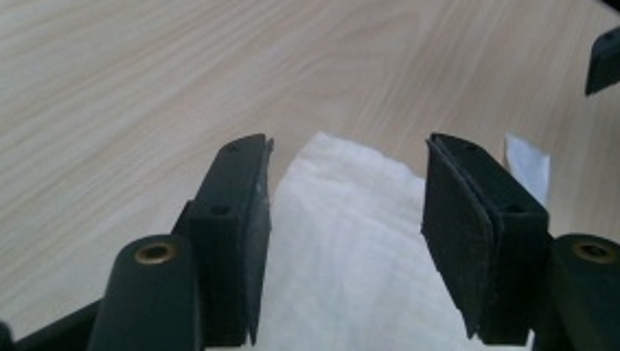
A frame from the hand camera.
The estimated depth of the spot at (270,176) from the camera is 19 centimetres.
Comparing the spot at (12,73) with the spot at (189,47), the object at greater depth is the spot at (189,47).
The camera sees the spot at (274,154) at a depth of 20 centimetres.
